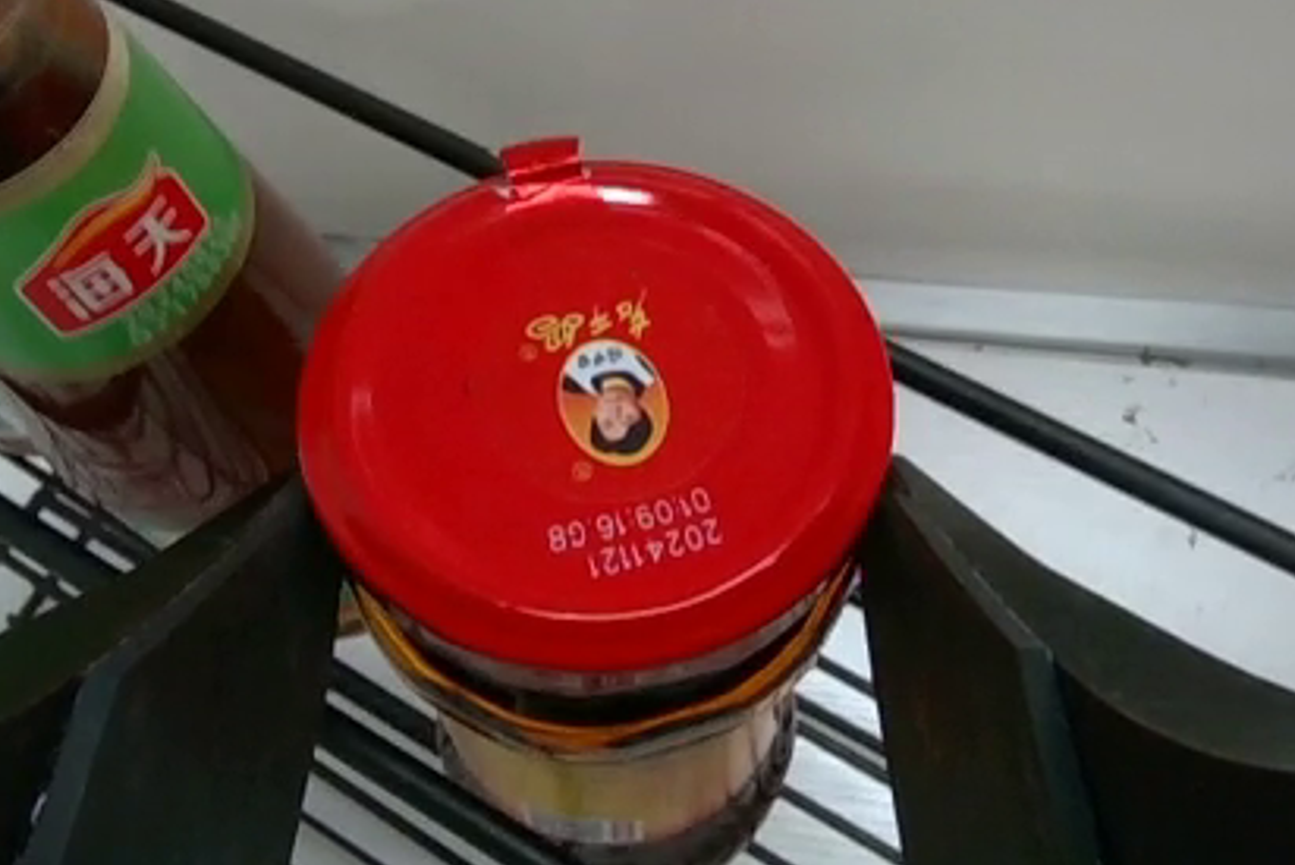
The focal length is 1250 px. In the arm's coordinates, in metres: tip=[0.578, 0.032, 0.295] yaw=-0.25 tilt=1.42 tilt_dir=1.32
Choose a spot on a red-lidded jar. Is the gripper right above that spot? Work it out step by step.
Red-lidded jar: pixel (595, 397)
Spot straight below the gripper: (603, 487)
Error right in the image ≈ 0.000 m
Error up in the image ≈ 0.002 m
Image right, in the arm's axes = (cos(yaw), sin(yaw)) = (cos(-0.25), sin(-0.25)) = (0.969, -0.247)
Image up, in the arm's axes = (-sin(yaw), cos(yaw)) = (0.247, 0.969)
Move = error right × image right + error up × image up = 0.000 × (0.969, -0.247) + 0.002 × (0.247, 0.969) = (0.000, 0.002) m
New position = tip + move = (0.578, 0.032) + (0.000, 0.002) = (0.578, 0.034) m
Length of the move = √(0.000² + 0.002²) = 0.002 m
Lined up (within 0.02 m)? 0.002 < 0.02, so yes
